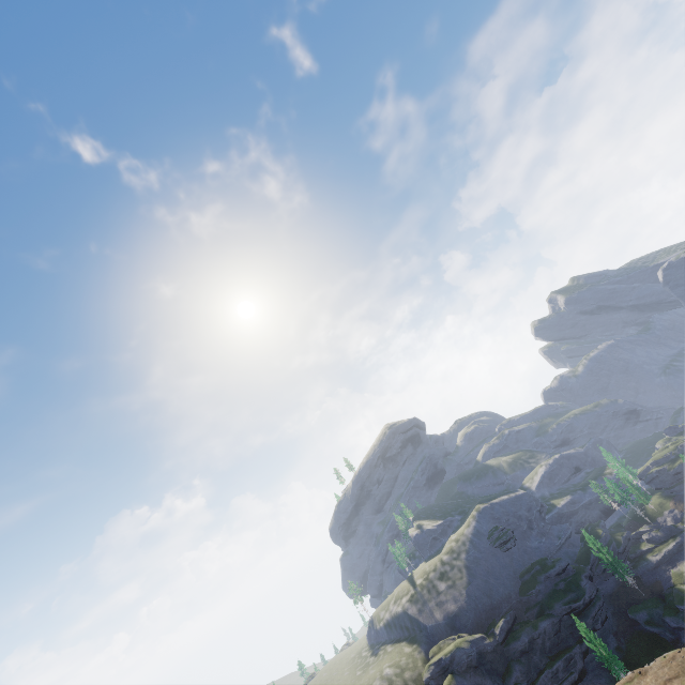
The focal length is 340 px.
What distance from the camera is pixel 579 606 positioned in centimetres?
7462

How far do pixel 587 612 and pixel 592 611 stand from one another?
1194 mm

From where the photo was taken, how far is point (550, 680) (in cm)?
6744

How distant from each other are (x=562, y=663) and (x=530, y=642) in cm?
581

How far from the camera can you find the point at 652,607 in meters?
71.9

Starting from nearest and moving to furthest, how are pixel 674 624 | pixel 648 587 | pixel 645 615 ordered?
pixel 674 624 → pixel 645 615 → pixel 648 587

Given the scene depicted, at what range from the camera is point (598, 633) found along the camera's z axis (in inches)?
2997

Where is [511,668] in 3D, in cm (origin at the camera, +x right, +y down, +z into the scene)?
(3458, 6685, 7025)

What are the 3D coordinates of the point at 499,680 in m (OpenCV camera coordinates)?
(31.79, 68.46, 69.44)

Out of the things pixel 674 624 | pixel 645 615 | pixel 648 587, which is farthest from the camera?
pixel 648 587

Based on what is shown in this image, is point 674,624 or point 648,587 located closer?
point 674,624

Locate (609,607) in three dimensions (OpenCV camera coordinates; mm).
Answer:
(61303, 60812, 78625)

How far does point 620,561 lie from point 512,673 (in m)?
34.3

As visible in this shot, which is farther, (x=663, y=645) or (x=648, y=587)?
(x=648, y=587)

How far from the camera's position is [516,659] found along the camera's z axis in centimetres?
7131

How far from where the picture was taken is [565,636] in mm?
73625

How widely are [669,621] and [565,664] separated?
2209cm

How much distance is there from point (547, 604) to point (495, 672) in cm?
1895

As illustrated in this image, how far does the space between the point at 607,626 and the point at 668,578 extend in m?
17.0

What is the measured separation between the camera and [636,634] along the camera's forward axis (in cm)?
7156

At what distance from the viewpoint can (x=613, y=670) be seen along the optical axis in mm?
61375

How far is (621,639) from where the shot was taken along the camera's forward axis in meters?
72.4
